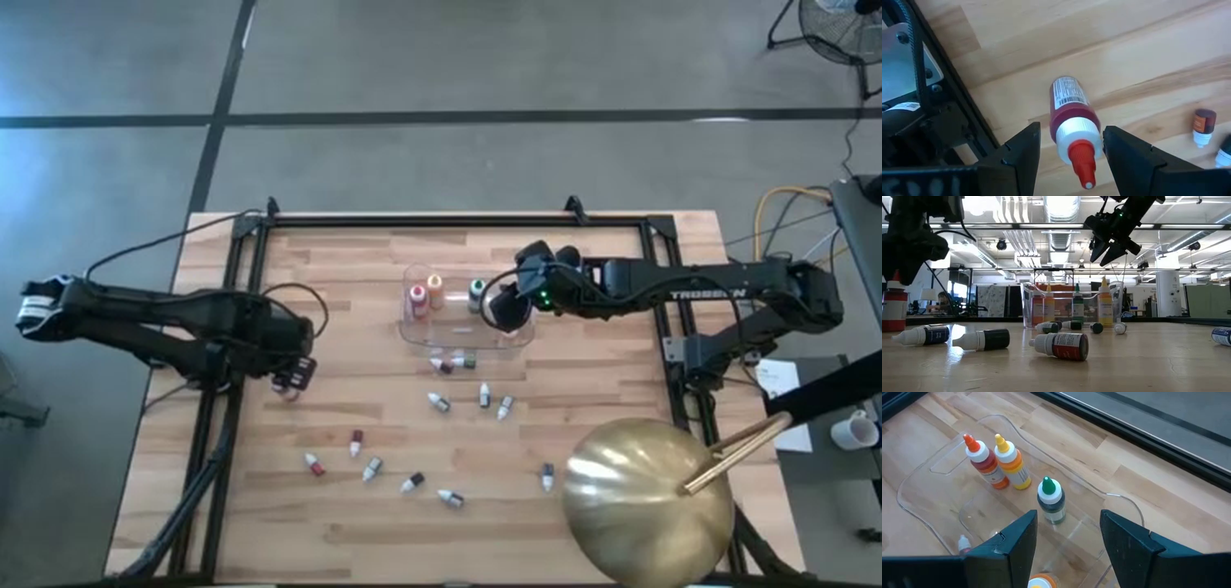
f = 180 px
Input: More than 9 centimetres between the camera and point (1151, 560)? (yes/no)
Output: No
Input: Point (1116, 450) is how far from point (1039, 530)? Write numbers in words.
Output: Twenty centimetres
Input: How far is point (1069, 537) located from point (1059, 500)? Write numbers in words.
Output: Nine centimetres
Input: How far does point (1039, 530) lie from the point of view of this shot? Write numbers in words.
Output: Twenty-eight centimetres
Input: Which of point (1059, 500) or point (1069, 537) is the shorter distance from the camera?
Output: Point (1059, 500)
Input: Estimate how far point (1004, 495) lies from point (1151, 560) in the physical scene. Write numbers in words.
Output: Twenty-eight centimetres
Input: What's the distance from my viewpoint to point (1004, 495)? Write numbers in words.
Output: Thirty-one centimetres
